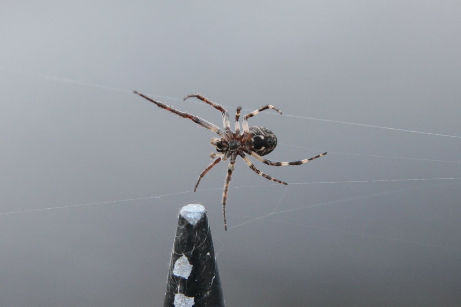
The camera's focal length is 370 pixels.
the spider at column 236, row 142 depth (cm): 5.8
